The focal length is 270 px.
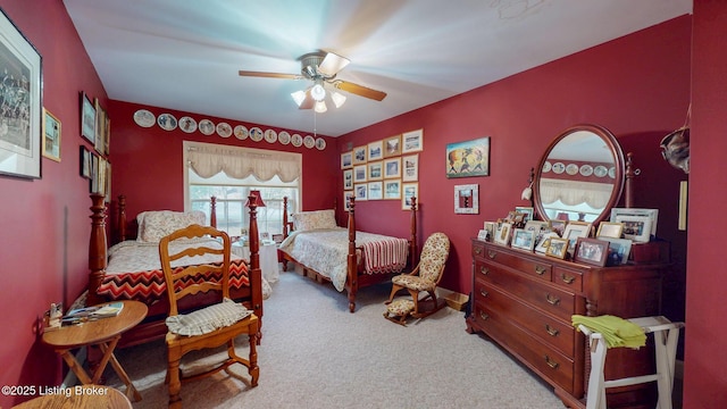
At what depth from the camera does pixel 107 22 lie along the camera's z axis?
6.44 feet

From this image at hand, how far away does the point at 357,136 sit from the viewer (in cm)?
510

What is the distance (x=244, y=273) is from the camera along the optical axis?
2.45 m

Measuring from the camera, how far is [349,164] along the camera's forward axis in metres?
5.31

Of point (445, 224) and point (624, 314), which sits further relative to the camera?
point (445, 224)

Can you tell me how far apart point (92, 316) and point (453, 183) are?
11.4ft

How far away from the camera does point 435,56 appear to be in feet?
7.98

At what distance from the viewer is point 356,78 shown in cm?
297

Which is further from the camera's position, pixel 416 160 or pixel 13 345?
pixel 416 160

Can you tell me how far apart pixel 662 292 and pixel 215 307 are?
9.88 ft

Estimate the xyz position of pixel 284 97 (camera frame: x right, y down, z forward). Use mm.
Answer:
(-1009, -1372, 3418)

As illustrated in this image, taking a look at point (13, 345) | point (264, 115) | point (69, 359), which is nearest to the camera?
point (13, 345)

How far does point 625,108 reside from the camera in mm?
2115

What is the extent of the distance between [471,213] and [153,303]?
3246 mm

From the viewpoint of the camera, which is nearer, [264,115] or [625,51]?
[625,51]

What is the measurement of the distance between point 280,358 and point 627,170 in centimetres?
300

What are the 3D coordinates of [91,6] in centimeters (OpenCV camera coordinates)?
(-183, -133, 180)

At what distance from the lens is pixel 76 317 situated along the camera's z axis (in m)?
1.54

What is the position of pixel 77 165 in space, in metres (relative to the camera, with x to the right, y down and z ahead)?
(-2.32, -0.32, 2.18)

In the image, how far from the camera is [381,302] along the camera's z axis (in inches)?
138

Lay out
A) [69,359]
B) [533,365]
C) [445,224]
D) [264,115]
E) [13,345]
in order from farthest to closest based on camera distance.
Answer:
1. [264,115]
2. [445,224]
3. [533,365]
4. [69,359]
5. [13,345]

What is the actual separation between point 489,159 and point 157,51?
344cm

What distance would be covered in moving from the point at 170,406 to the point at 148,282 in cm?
93
